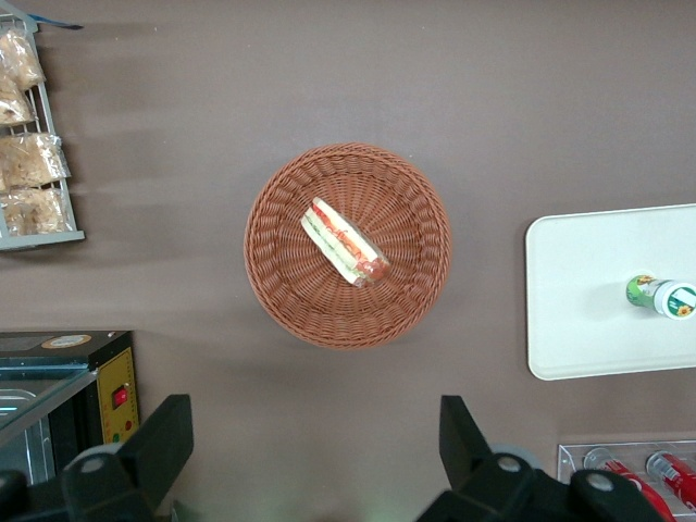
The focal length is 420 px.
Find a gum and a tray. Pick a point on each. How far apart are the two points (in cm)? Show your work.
Gum: at (661, 295), depth ≈ 57.1 cm
Tray: at (587, 293), depth ≈ 64.9 cm
Offset across the image ≈ 5.8 cm
Depth offset = 64.9 - 57.1 = 7.8 cm
Total distance = √(offset across the image² + depth offset²) = √(5.8² + 7.8²) = 9.7 cm
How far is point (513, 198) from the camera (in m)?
0.627
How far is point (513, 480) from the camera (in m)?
0.093
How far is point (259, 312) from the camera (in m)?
0.644
